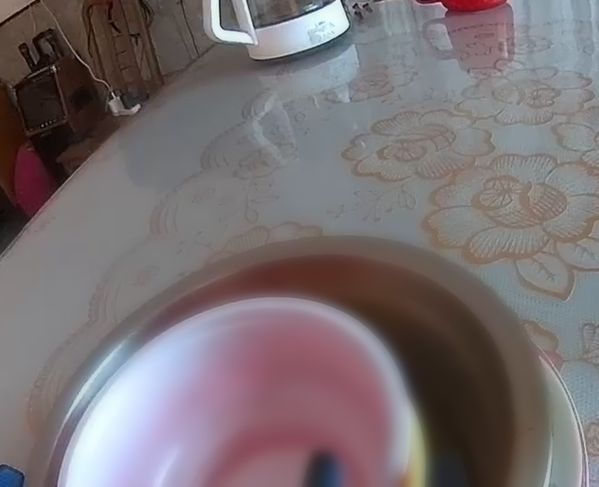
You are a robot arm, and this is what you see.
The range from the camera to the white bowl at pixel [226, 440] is 196 mm.
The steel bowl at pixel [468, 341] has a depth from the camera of 159 mm.
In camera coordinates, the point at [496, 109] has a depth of 406 mm.
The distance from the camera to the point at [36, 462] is 175 mm.
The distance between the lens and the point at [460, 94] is 446 mm.
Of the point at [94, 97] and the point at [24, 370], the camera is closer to the point at [24, 370].
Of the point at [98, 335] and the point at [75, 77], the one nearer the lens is the point at [98, 335].
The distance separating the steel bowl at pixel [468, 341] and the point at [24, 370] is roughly 316 mm.
